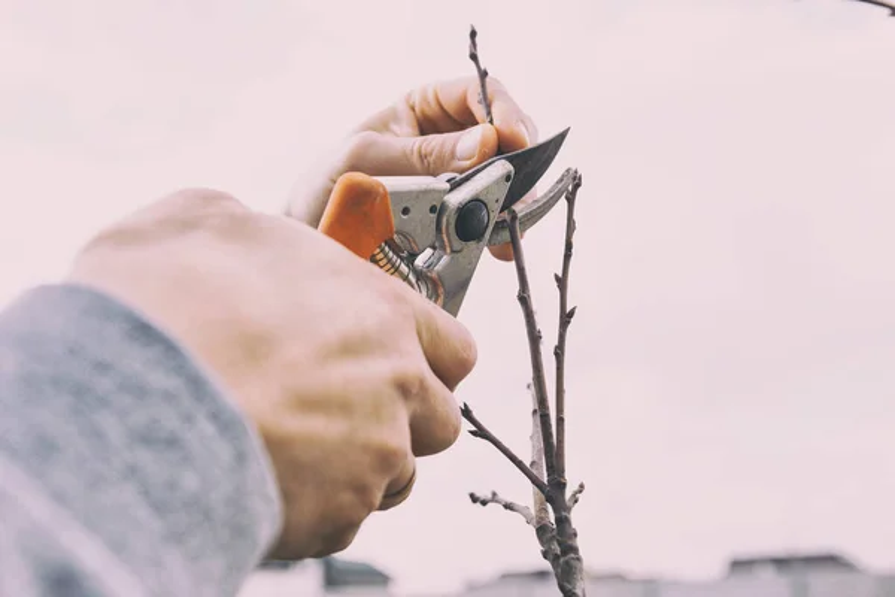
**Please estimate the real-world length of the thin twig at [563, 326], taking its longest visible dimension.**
About 13.2 centimetres

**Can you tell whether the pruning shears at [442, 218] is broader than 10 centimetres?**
Nope

